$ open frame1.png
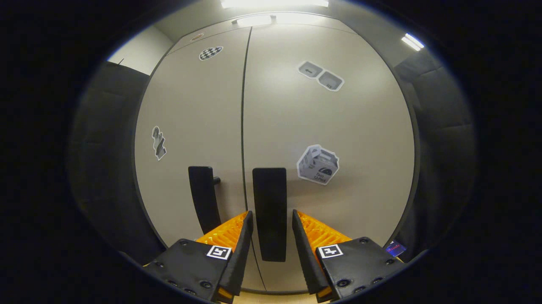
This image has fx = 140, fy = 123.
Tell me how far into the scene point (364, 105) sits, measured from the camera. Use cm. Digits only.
14.7

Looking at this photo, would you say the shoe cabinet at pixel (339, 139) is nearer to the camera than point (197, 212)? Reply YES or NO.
NO.

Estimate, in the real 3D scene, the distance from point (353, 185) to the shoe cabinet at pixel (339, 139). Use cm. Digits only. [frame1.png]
6.7

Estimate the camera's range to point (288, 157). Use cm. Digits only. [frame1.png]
15.2

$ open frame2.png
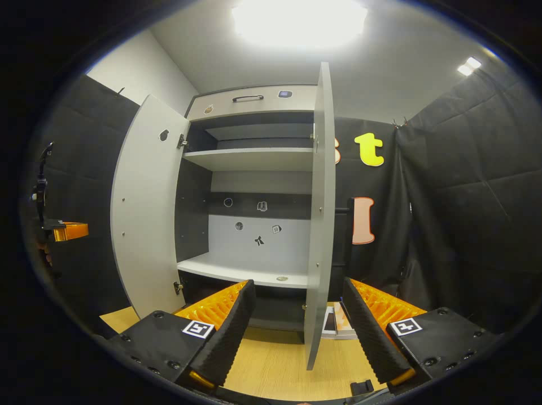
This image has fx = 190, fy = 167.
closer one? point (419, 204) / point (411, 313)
point (411, 313)

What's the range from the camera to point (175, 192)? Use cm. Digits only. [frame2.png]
44.6

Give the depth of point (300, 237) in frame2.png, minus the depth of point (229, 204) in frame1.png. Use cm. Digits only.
34.9

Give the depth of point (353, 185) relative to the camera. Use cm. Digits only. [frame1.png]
14.3

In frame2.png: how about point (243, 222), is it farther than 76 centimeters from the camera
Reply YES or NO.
NO.

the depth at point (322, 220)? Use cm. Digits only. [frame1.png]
14.6

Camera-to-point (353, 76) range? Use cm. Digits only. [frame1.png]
14.7

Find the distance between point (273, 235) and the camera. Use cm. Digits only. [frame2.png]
52.6

